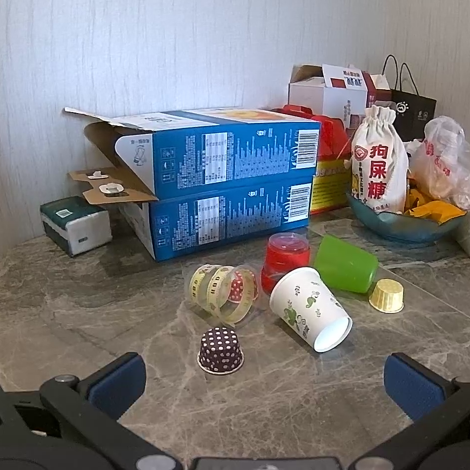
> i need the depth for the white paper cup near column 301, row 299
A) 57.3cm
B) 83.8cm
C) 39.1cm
C
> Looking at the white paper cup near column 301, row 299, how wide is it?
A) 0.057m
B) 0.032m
A
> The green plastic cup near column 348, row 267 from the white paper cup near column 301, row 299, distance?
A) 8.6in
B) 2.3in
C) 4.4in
C
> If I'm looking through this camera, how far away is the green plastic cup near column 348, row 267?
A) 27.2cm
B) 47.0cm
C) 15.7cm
B
